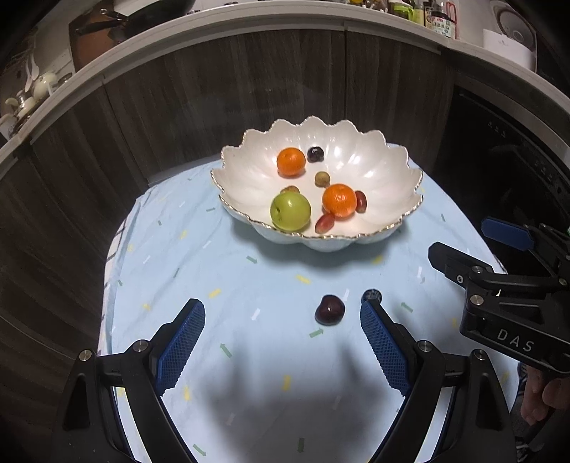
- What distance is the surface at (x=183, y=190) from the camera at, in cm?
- About 36.1 cm from the camera.
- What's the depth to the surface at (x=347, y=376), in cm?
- Its depth is about 16.6 cm.
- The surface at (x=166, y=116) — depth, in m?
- It's roughly 0.410 m from the lens.
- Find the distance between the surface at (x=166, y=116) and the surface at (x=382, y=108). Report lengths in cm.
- 58.7 cm
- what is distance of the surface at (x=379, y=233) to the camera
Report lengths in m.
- 0.189 m from the camera.
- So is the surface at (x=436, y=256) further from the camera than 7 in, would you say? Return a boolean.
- False
